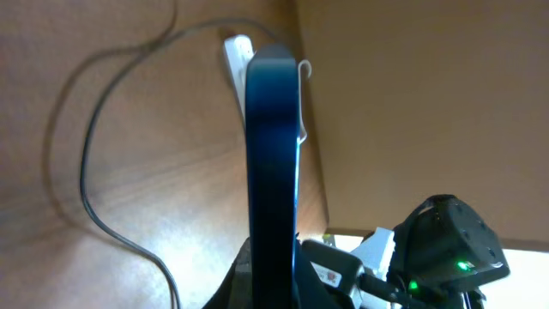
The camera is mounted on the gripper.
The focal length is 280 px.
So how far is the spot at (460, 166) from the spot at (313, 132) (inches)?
The spot at (460, 166) and the spot at (313, 132) are 17.3 in apart.

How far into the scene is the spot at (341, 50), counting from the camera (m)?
The estimated depth of the spot at (341, 50) from the camera is 0.860 m.

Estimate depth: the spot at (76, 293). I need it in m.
The estimated depth of the spot at (76, 293) from the camera is 0.244 m.

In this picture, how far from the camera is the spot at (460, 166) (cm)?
The distance between the lens and the spot at (460, 166) is 79.9 cm.

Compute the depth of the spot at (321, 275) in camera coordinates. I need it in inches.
The spot at (321, 275) sits 6.8 in from the camera.

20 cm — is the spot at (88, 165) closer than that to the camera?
nope

